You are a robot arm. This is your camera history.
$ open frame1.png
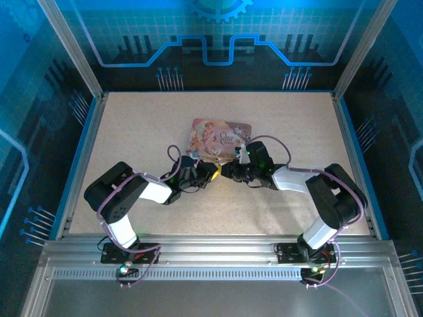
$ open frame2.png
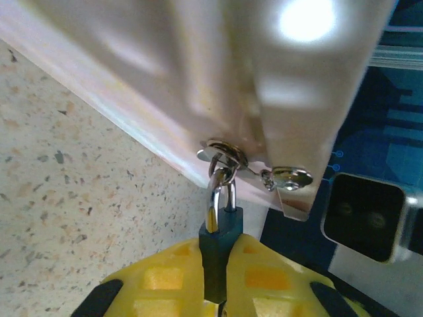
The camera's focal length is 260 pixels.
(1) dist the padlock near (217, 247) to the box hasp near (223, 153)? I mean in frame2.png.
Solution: 0.031 m
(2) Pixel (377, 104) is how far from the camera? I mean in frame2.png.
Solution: 0.655 m
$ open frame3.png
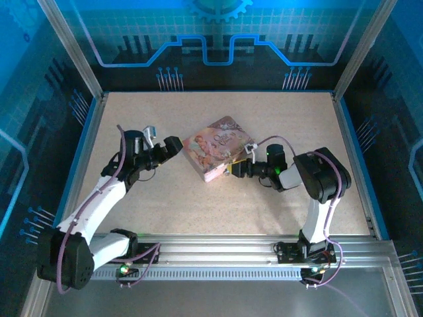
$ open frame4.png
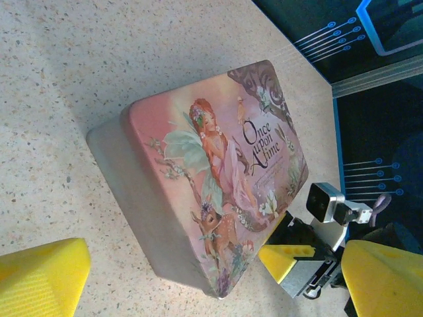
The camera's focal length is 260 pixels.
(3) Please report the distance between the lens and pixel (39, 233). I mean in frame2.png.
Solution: 0.090 m
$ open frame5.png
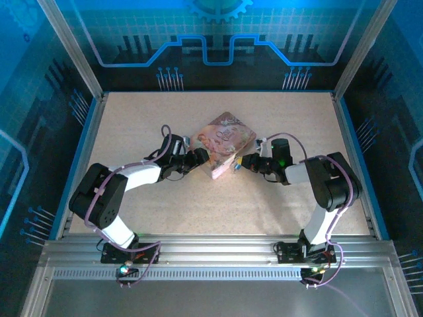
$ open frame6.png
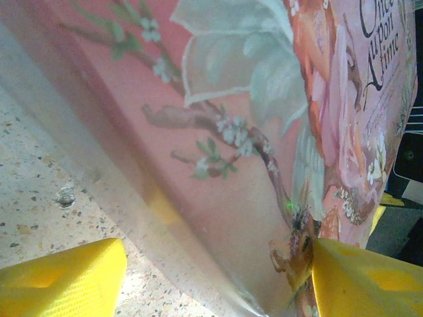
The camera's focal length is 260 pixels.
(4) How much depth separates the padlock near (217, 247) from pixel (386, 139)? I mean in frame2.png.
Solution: 0.555 m
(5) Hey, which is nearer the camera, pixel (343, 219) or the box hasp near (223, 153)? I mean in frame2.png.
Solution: The box hasp near (223, 153)
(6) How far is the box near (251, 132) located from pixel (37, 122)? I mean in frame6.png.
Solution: 0.088 m
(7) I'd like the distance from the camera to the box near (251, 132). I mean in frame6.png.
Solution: 0.062 m
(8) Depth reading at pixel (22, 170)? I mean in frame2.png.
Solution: 0.080 m
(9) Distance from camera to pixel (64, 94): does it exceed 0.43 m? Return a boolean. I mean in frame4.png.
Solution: False
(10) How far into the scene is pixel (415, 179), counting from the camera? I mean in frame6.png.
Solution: 0.219 m
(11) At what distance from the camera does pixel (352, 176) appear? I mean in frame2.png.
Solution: 0.155 m
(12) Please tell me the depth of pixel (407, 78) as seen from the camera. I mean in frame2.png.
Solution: 0.642 m
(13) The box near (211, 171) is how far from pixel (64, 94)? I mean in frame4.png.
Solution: 0.150 m
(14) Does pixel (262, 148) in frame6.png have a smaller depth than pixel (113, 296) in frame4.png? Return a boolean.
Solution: True
